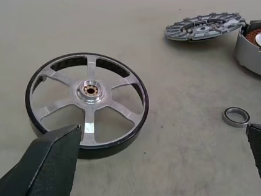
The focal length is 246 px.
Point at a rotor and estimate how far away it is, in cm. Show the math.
Pixel: (89, 98)
Opposite edges: (34, 74), (139, 131)
Apparent span = sqrt((139 - 34)^2 + (131 - 74)^2) = 119 px
Actual span ≈ 7.7 cm
Depth = focal length * actual span / apparent span = 246 * 7.7 / 119 = 15.9 cm
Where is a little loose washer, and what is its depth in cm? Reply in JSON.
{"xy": [236, 116], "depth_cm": 18.6}
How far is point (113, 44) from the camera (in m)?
0.26
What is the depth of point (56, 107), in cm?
14.6
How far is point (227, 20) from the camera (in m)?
0.27
